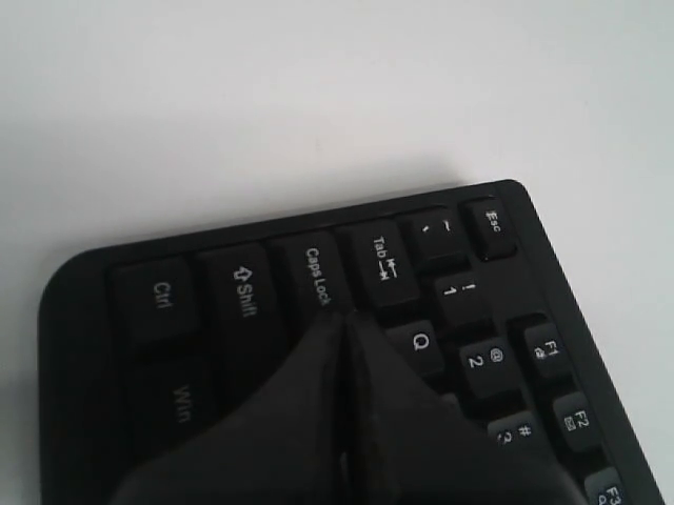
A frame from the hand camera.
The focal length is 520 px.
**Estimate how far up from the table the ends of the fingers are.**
1.0 inches

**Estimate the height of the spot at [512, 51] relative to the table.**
0.0 inches

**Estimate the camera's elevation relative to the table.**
5.6 inches

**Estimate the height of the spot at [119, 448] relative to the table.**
0.6 inches

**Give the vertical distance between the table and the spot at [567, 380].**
0.9 inches

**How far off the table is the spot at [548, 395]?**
0.9 inches

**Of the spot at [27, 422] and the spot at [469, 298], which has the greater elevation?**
the spot at [469, 298]

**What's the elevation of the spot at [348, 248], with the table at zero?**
0.7 inches

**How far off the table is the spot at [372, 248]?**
0.8 inches

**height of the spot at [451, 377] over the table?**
0.8 inches

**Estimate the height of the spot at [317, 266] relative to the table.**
0.8 inches

